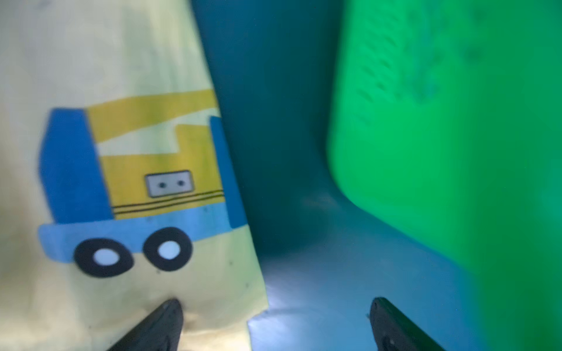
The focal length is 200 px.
> sideways + vertical offset from gripper axis to the yellow truck-print cloth seen at (x=126, y=230)
[centimeters] Digits only. Count right and down as positive.
(-6.6, -3.2)
